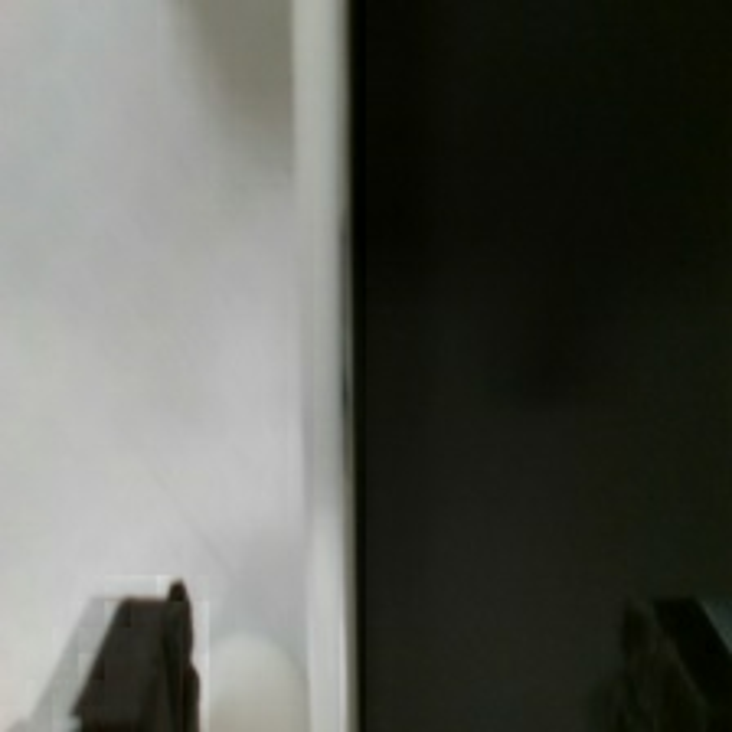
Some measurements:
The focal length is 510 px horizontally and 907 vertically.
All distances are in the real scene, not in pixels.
The spot at <547, 498> lies at a distance from the spot at <629, 570> of about 0.025m.
Along the camera's viewing axis, the spot at <534, 334> is 0.123m out.
The photo places the spot at <531, 99> at a depth of 0.116m.
The distance from the camera to the spot at <547, 498> is 0.128m.
A straight line from the spot at <527, 648> to the spot at <534, 334> would be 0.042m long.
A straight line from the spot at <109, 318> to the spot at <263, 517> would be 0.045m long.
The spot at <527, 648> is at a depth of 0.123m.
